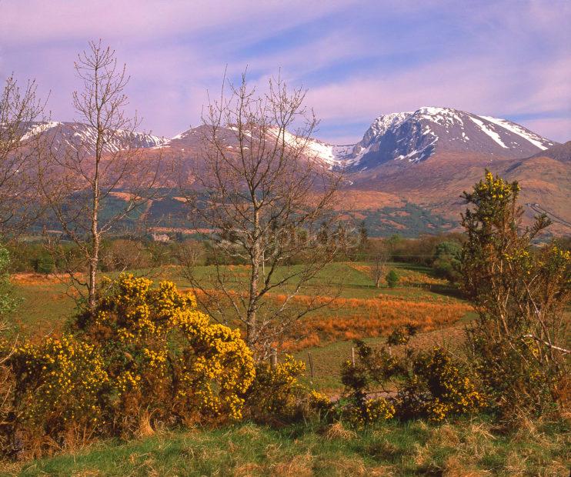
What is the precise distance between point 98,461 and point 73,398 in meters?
1.57

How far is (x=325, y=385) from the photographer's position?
20109mm

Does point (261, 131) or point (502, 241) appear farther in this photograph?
point (261, 131)

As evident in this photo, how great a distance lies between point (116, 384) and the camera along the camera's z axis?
7.86m

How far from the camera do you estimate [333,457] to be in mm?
6371

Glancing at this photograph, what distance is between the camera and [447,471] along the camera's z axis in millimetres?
5750

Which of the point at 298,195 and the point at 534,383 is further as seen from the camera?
the point at 298,195

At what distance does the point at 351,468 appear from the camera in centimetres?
598

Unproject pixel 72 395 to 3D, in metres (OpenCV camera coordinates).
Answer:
(-3.32, 2.46, 7.50)

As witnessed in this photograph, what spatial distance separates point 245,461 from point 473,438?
10.6 ft

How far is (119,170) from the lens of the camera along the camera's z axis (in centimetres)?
1195

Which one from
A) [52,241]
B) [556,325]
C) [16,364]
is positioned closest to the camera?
[16,364]

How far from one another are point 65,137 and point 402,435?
1105 centimetres

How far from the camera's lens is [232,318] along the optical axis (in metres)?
11.7

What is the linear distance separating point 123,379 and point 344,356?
23.9 meters

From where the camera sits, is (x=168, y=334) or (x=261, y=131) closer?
(x=168, y=334)

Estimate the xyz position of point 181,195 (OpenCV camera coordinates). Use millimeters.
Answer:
(-2566, -1051, 11820)

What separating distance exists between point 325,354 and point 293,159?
73.8 feet

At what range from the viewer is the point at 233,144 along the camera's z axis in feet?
37.7

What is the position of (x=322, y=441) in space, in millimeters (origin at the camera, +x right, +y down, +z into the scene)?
(542, 3008, 7125)

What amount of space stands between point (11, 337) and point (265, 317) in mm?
8000

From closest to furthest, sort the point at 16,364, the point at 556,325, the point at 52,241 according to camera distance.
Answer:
the point at 16,364 < the point at 556,325 < the point at 52,241

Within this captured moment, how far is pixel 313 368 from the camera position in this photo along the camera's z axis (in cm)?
2434
